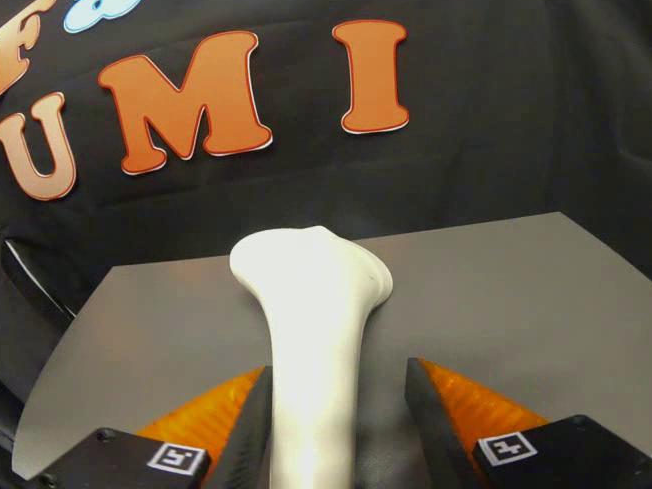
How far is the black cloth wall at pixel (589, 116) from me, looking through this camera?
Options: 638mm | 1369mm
638mm
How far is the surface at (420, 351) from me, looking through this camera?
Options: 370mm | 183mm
183mm
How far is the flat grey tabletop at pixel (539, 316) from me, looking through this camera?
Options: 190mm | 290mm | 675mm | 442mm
190mm
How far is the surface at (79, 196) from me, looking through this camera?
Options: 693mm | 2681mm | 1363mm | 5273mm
693mm
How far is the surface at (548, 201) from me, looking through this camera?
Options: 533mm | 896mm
896mm
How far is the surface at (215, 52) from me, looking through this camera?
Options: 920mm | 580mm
580mm
